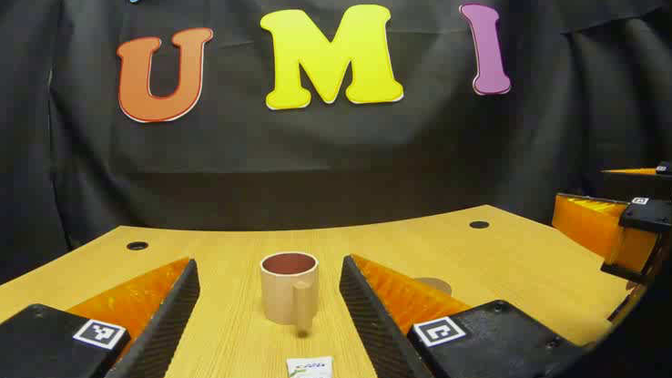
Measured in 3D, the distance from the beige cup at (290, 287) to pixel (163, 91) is 655 millimetres.
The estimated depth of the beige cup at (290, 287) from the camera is 329 millimetres.
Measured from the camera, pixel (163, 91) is 629 millimetres away.
